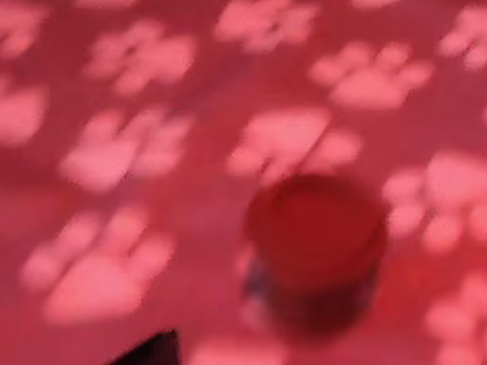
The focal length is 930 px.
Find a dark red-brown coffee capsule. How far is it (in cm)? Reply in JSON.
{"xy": [318, 233], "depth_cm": 19.1}
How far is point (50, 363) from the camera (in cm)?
19.7
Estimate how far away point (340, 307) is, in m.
0.199
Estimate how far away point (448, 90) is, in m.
0.270
